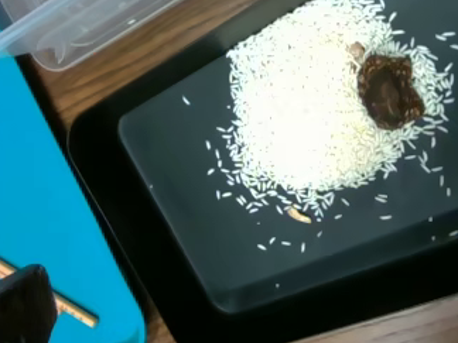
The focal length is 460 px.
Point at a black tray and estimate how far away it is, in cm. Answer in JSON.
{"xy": [248, 299], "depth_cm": 33.1}
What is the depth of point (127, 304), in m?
0.36
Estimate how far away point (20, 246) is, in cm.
38.5
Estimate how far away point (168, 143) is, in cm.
31.9
